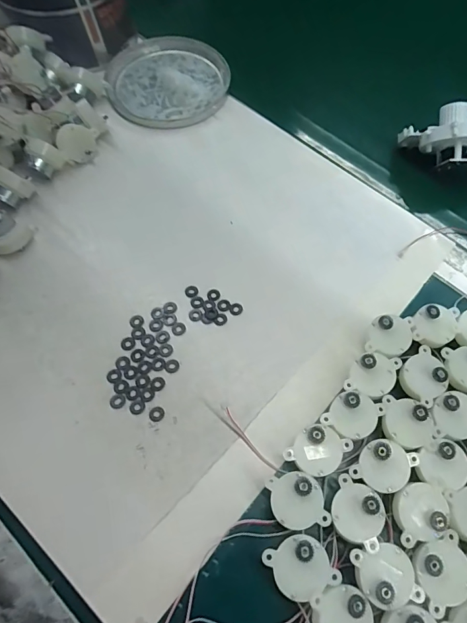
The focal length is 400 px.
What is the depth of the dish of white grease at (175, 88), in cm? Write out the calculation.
Edges: (105, 81), (230, 81)
Physical size ≈ 14.0 cm
Size in pixels = 230 - 105 = 125 px
Distance = focal length * physical size / size in pixels = 400 * 14.0 / 125 = 44.8 cm
